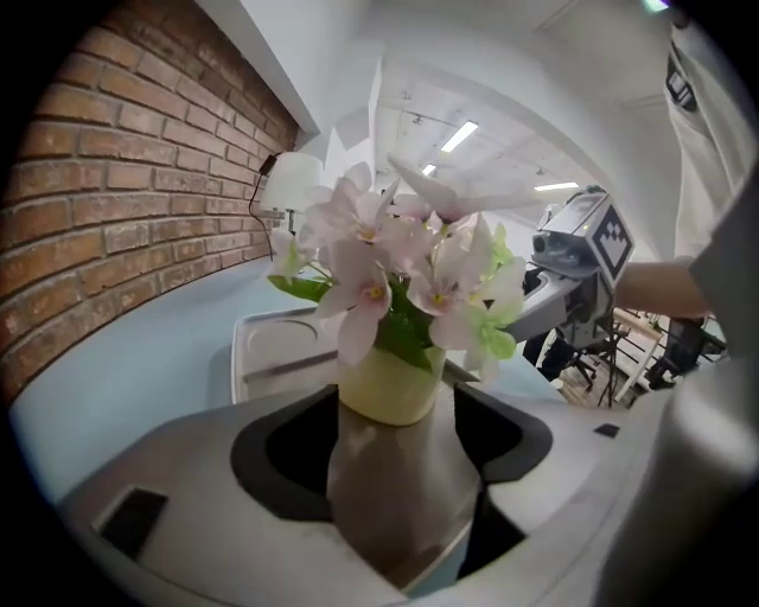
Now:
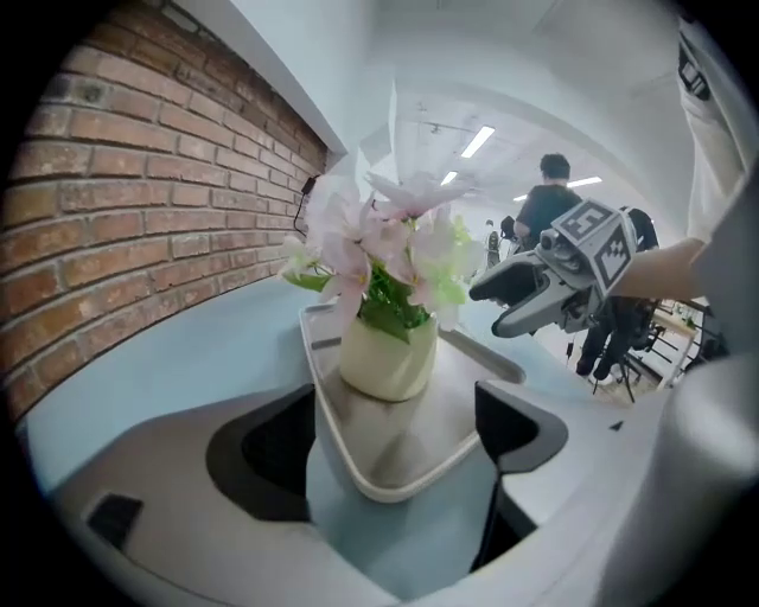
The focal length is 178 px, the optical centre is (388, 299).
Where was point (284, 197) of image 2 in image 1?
[241, 178]
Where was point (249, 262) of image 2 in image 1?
[196, 254]
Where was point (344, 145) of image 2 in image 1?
[317, 124]
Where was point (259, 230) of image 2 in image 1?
[209, 216]
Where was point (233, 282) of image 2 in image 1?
[176, 279]
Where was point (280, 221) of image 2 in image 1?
[235, 205]
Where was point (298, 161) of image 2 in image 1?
[262, 138]
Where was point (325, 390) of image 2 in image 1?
hidden
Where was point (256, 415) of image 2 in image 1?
on the gripper
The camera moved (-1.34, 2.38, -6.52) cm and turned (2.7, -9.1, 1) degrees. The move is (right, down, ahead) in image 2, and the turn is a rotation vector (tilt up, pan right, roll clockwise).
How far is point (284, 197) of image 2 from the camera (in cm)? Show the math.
Same point in image 1: (241, 178)
Lens distortion: too large to triangulate
Depth by eye ~ 60.1 cm
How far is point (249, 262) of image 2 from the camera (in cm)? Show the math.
Same point in image 1: (196, 254)
Lens distortion: too large to triangulate
Depth by eye ~ 48.8 cm
